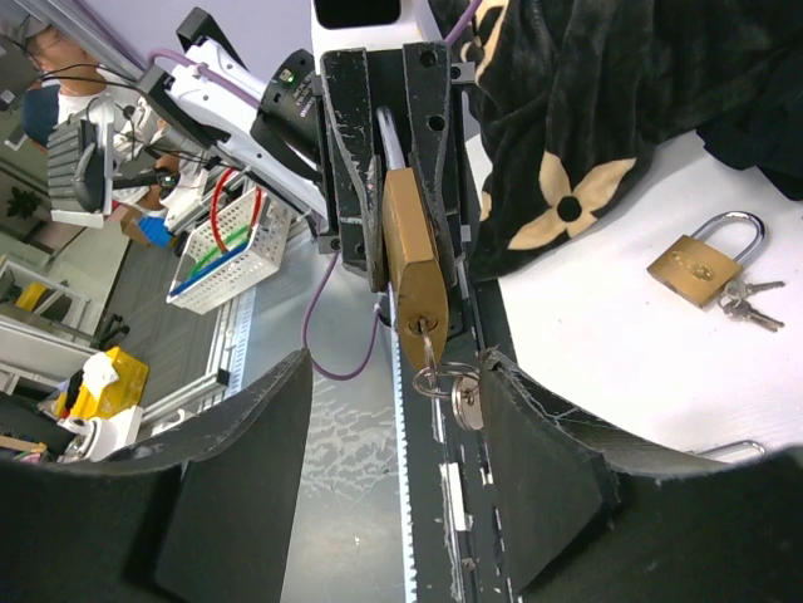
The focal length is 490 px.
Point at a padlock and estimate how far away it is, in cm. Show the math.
Pixel: (693, 269)
Edge pixels: (673, 290), (752, 215)
Size in the image = sqrt((752 - 673)**2 + (290 - 215)**2) = 109 px
Real size ~ 10.3 cm
Distance = focal length * real size / size in the image = 490 * 10.3 / 109 = 46.3 cm
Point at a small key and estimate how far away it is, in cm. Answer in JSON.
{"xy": [740, 310], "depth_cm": 43.2}
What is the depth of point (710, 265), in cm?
45.7
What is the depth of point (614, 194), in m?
0.55
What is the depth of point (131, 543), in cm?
5.1
